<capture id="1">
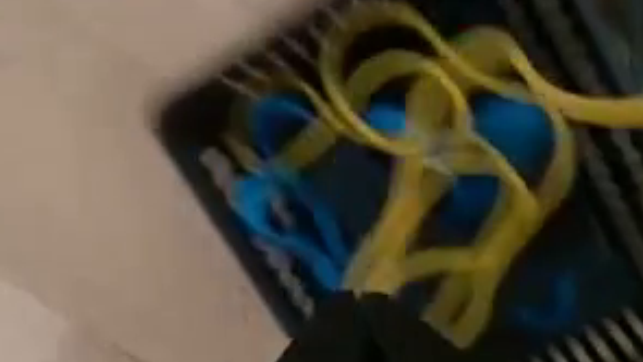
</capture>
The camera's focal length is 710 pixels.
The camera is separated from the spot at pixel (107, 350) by 25.7 centimeters.
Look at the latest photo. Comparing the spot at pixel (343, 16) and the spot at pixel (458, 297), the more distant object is the spot at pixel (458, 297).
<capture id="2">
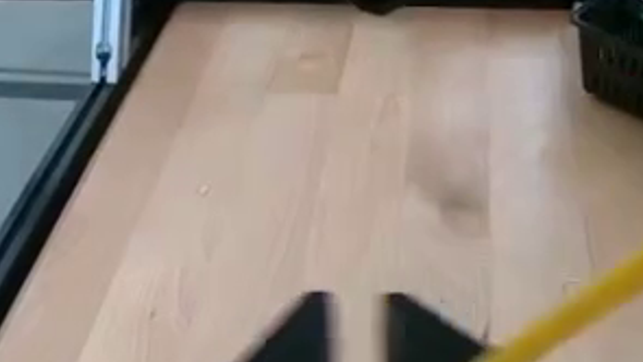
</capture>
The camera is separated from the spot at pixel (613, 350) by 31.3 centimeters.
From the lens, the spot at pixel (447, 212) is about 37.8 centimeters away.
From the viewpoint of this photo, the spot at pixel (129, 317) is 34.3 centimeters away.
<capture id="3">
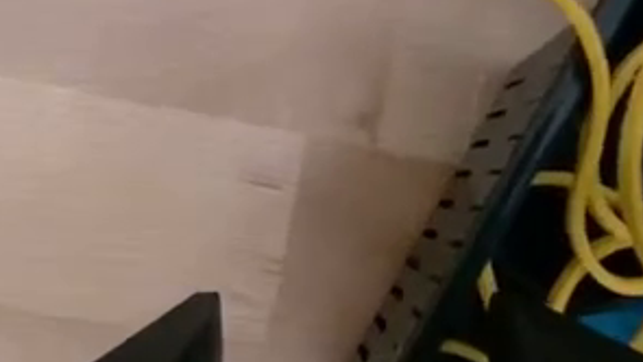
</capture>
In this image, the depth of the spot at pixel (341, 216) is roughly 15.4 centimeters.
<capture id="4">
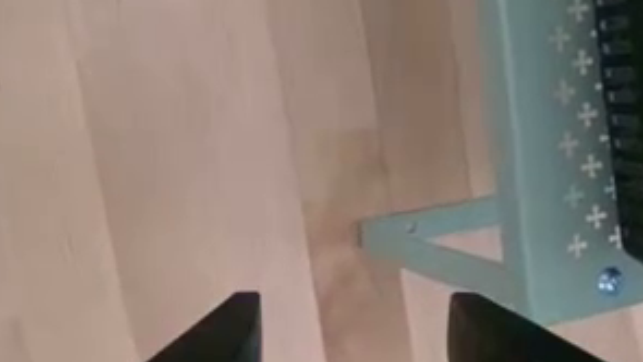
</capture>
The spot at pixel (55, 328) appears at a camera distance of 32.1 centimeters.
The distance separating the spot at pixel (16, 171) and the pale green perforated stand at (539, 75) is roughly 22.5 centimeters.
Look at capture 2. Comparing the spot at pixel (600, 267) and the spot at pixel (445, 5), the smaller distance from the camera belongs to the spot at pixel (600, 267).
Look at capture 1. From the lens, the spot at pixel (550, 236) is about 23.0 centimeters away.
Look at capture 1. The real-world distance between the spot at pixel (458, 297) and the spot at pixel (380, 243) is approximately 3.6 centimeters.
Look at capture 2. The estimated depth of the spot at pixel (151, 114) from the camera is 45.9 centimeters.
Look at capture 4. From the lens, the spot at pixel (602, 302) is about 22.7 centimeters away.
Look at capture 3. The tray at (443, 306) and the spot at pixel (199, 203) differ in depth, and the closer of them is the tray at (443, 306).
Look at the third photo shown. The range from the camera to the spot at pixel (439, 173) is 15.8 centimeters.
